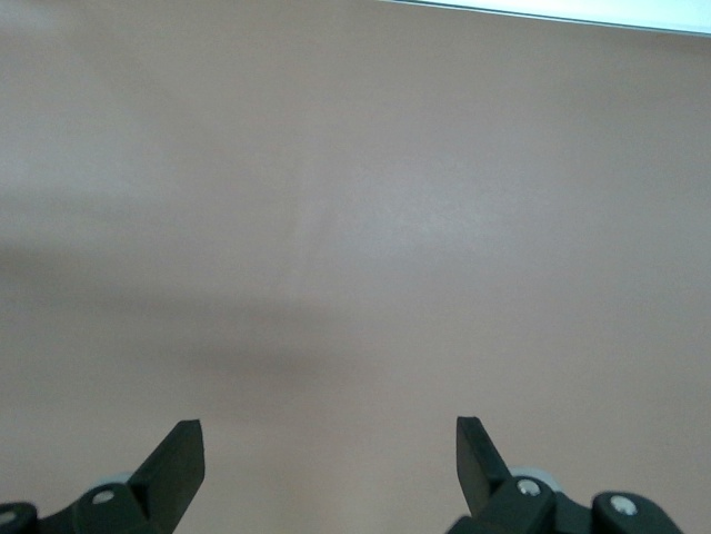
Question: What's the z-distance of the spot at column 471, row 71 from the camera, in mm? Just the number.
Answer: 656

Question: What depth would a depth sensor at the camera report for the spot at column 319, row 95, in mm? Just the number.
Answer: 660

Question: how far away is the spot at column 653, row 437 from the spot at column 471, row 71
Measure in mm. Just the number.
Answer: 648

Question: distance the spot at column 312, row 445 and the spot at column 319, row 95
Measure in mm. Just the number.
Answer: 552

